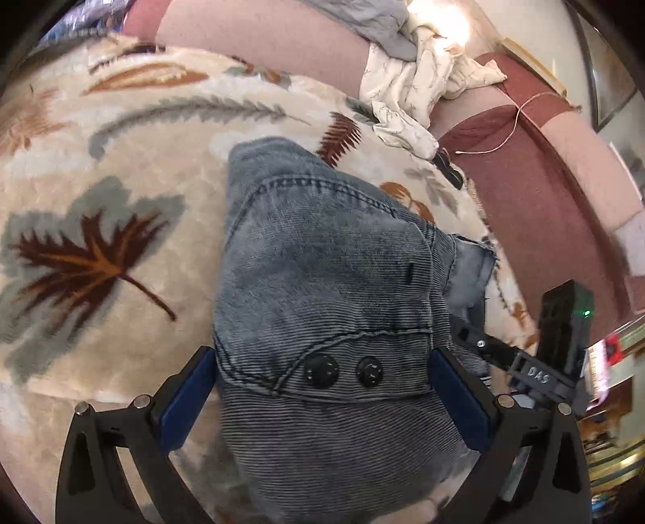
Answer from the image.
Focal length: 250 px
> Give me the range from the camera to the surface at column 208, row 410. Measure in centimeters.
10.0
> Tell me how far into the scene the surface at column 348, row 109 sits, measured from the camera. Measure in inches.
15.8
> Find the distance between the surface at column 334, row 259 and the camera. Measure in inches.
4.2
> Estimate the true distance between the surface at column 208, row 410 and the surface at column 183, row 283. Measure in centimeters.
7.0
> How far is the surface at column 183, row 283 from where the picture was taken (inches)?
4.9
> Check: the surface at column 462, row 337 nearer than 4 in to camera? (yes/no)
no
